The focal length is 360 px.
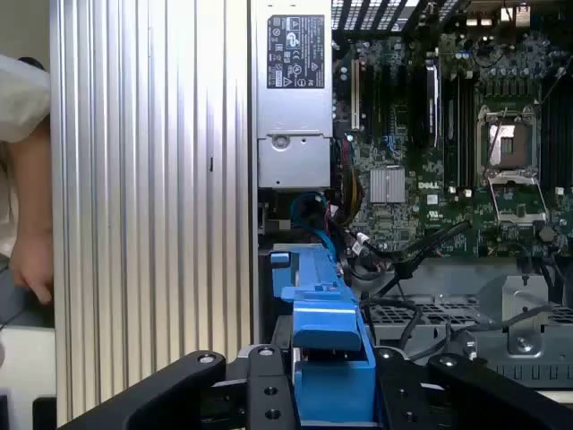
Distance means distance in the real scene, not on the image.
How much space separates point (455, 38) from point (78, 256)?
56.7 cm

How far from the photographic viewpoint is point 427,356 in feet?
1.210

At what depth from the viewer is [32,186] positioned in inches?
21.57

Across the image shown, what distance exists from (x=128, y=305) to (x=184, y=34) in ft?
1.221

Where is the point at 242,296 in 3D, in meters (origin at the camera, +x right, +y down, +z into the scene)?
(-0.061, 0.105, 0.477)

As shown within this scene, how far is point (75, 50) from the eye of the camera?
1.551 ft

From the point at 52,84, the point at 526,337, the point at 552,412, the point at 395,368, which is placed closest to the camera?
the point at 552,412

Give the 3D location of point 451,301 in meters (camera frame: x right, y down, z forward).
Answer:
(0.218, 0.109, 0.466)

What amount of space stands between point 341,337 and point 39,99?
0.578m

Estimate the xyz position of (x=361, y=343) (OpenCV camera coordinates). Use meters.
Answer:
(0.022, 0.038, 0.107)

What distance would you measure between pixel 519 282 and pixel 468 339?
10.6cm

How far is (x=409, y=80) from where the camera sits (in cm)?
44.2

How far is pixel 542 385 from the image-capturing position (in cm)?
37.5

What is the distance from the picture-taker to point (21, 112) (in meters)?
0.504

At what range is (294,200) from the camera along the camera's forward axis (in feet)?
1.254

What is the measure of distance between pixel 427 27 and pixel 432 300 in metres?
0.344

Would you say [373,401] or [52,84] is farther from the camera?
[52,84]

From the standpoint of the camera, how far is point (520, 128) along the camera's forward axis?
0.444 meters

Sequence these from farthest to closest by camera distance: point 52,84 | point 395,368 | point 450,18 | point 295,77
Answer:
point 52,84 > point 450,18 > point 295,77 > point 395,368

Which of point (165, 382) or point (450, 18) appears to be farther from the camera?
point (450, 18)

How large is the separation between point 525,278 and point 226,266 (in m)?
0.352

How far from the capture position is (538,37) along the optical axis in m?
0.441
